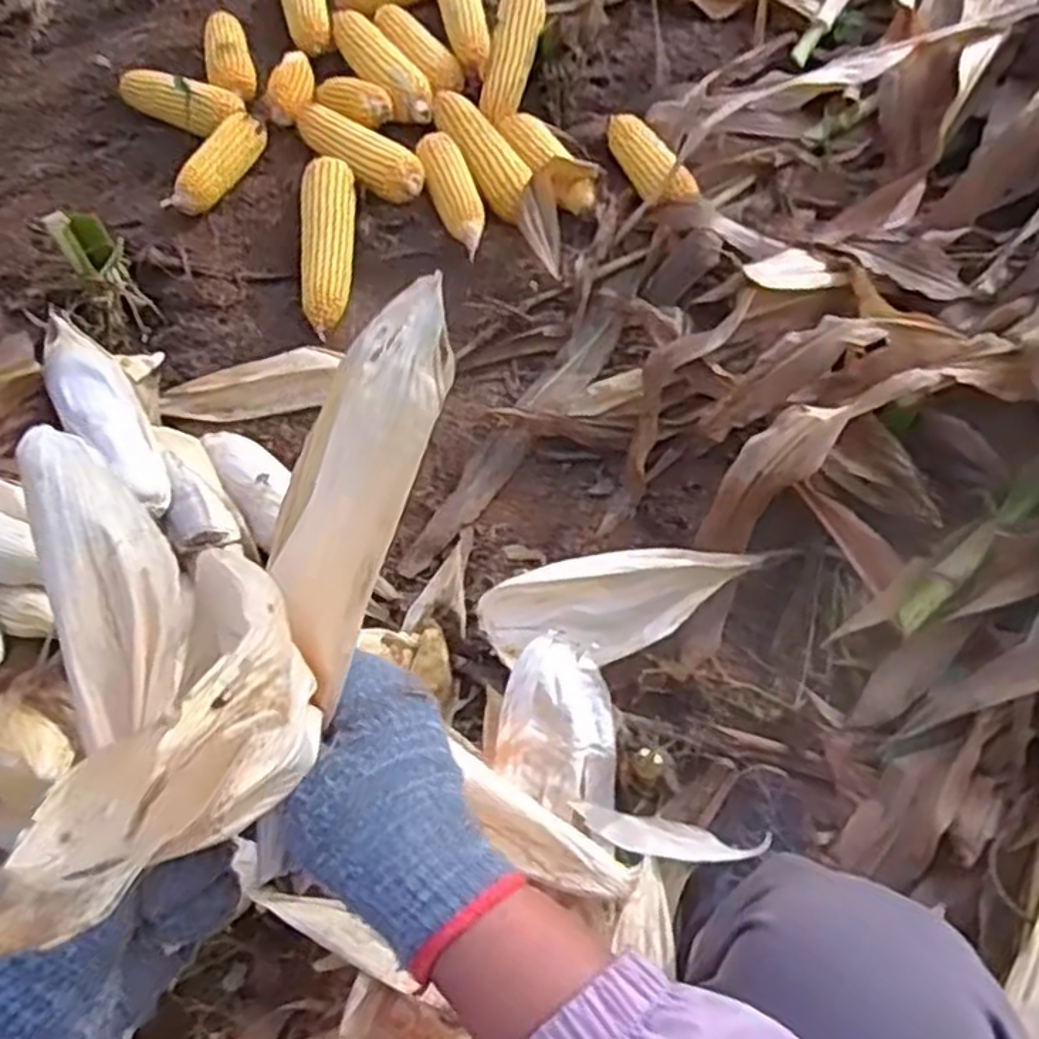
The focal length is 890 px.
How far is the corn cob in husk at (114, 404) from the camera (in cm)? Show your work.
Endpoints: (61, 315), (156, 519)
True size ≈ 23.0 cm
Size in pixels = √((156 - 61)² + (519 - 315)²) = 225 px
Depth = focal length × true size / size in pixels = 890 × 23.0 / 225 = 91.0 cm
